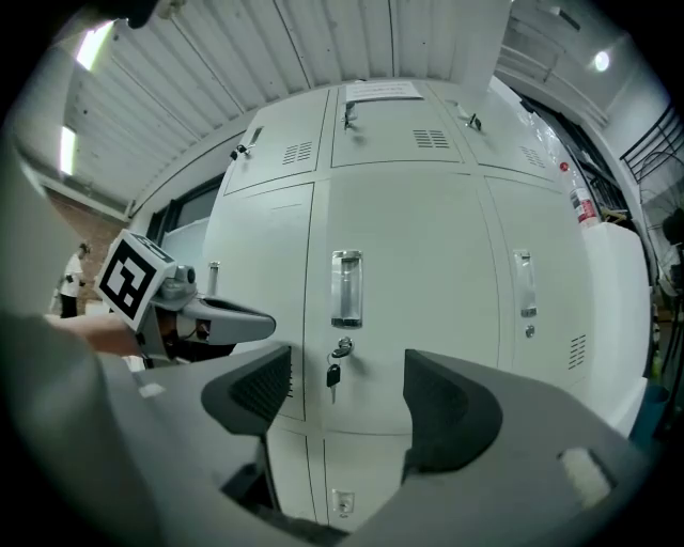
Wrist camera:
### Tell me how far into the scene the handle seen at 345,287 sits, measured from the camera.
Approximately 22.9 cm.

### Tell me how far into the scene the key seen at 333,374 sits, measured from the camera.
Approximately 16.8 cm.

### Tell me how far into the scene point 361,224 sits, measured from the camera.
Approximately 24.3 cm.

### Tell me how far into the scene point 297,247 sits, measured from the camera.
Approximately 25.8 cm.

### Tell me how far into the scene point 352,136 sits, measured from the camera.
Approximately 29.0 cm.

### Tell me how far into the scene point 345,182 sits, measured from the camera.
Approximately 26.6 cm.

